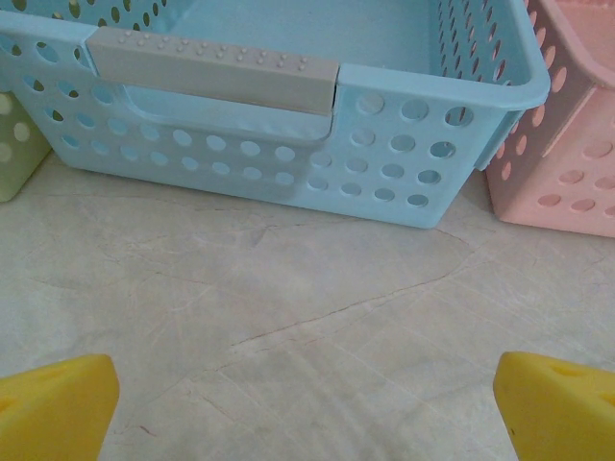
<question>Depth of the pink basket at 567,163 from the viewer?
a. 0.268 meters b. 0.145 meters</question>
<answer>b</answer>
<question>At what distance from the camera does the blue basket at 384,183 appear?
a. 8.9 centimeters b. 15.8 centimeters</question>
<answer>b</answer>
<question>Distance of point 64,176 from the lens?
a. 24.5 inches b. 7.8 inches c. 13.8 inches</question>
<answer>b</answer>
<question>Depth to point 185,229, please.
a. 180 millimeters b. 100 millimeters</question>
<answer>a</answer>
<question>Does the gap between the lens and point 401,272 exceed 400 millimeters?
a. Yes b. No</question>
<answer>b</answer>
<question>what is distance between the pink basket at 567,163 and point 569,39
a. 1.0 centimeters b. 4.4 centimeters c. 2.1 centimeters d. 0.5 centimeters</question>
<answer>b</answer>
